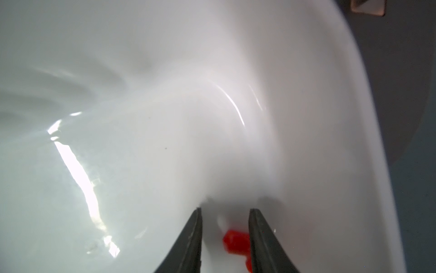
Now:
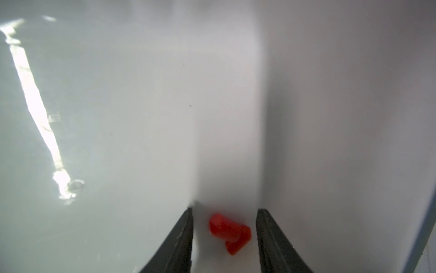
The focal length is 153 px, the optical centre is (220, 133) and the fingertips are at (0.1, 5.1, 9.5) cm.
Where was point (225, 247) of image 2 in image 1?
[245, 266]
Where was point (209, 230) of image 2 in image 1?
[224, 249]
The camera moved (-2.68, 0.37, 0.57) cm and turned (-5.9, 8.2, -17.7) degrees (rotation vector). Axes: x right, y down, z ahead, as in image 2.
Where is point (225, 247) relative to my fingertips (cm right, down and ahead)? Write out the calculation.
Same point in image 1: (245, 266)
Lens distortion: small, but non-square pixels can throw off triangulation
Depth ~ 11.3 cm
Right of the camera ~ 0.3 cm
Down from the camera ~ 7.8 cm
Offset = (right, down, depth) - fingertips = (0.3, 7.8, 11.3) - (0.1, 5.1, 9.5) = (0.2, 2.7, 1.8) cm
Between the fingers? no
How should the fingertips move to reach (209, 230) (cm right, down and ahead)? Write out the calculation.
Same point in image 1: (224, 249)
Lens distortion: small
Corrected for the turn = (224, 249) rotated by (5.9, -8.2, 17.7) degrees = (171, 221)
Shift in x = 171 - 209 = -38 px
Pixels from centre = 171 - 220 = -49 px
Depth = (focal length * move right - pixels from centre * move ahead) / shift = (153 * (-2.68) - (-49) * 0.57) / (-38) = (-410.04 - (-27.93)) / (-38) = -382.11 / (-38) = 10.1 cm
Right of the camera ~ -0.8 cm
Down from the camera ~ 6.0 cm
Offset = (right, down, depth) - fingertips = (-0.8, 6.0, 10.1) - (0.1, 5.1, 9.5) = (-0.9, 0.9, 0.6) cm
Between the fingers? maybe
